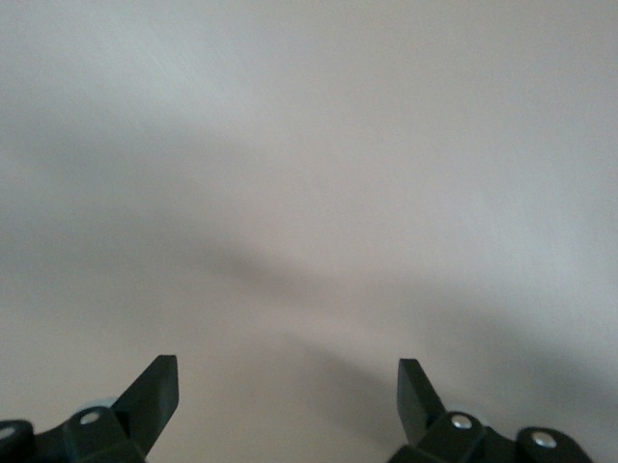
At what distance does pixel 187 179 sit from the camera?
250 millimetres

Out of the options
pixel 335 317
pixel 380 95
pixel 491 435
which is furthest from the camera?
pixel 335 317

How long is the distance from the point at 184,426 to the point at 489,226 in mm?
257

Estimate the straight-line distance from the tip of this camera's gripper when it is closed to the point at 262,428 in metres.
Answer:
0.133

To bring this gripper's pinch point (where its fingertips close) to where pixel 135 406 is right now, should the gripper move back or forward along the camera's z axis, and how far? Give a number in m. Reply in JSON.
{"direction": "back", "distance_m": 0.049}

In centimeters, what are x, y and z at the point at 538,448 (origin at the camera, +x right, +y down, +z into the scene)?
(5.7, 5.3, 9.3)

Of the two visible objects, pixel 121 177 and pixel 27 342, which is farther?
pixel 27 342

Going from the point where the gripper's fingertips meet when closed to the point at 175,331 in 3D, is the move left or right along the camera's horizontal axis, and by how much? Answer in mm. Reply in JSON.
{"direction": "left", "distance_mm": 87}

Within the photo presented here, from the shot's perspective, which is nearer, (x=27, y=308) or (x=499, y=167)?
(x=499, y=167)

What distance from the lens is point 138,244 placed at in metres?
0.258

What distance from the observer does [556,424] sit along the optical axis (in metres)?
0.253

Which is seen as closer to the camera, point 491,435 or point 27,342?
point 491,435

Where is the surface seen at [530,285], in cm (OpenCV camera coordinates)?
(14.3, 3.3, 24.3)

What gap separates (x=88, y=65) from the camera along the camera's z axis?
0.245 meters

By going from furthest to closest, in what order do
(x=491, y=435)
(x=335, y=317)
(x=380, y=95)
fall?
(x=335, y=317) > (x=380, y=95) > (x=491, y=435)

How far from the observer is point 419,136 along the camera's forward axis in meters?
0.236

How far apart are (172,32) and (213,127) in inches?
2.59

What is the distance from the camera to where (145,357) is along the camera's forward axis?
268 millimetres

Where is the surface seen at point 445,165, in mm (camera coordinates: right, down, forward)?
(85, -45, 237)

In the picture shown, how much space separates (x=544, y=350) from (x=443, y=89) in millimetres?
184

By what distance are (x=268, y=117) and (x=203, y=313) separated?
141 mm

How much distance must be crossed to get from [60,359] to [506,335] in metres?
0.317

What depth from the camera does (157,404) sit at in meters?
0.131

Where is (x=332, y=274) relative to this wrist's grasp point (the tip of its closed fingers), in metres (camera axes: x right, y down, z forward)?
(0.024, -0.036, 0.087)

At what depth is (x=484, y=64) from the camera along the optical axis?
0.228 meters

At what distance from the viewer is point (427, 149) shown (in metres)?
0.237

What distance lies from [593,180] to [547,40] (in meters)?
0.090
